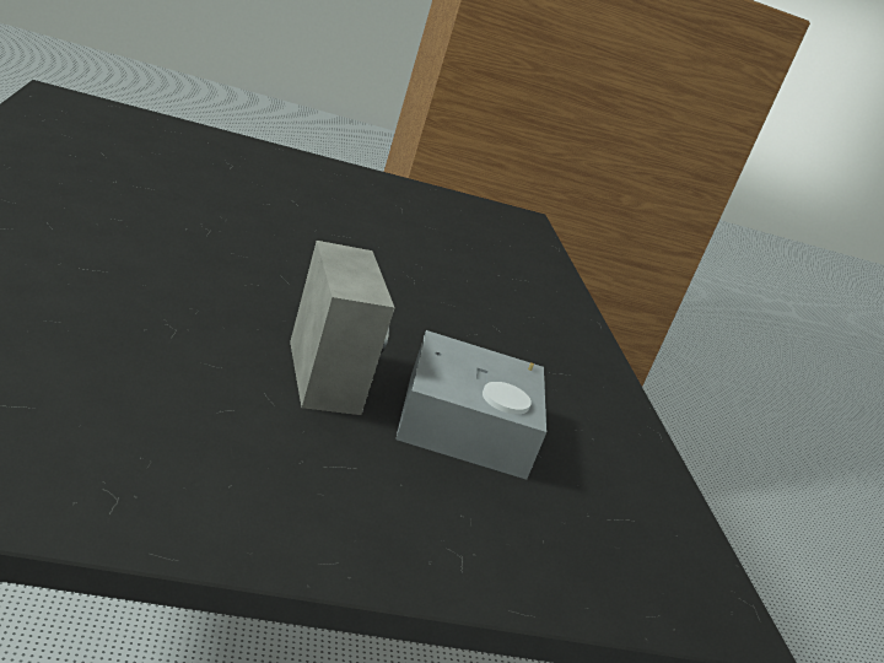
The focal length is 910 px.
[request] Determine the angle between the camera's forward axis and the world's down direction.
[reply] 65 deg
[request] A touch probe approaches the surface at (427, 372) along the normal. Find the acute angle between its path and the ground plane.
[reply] 90 deg
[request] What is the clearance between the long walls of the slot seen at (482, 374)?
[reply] 12 mm
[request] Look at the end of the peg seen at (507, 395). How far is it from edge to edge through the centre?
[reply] 51 mm
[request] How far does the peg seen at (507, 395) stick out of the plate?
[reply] 6 mm
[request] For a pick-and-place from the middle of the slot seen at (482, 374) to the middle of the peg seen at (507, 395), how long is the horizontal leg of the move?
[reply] 48 mm
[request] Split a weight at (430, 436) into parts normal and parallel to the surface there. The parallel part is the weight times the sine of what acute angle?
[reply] 90 deg
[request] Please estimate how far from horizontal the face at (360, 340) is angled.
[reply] 90 deg
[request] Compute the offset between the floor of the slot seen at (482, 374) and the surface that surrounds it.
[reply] 3 mm
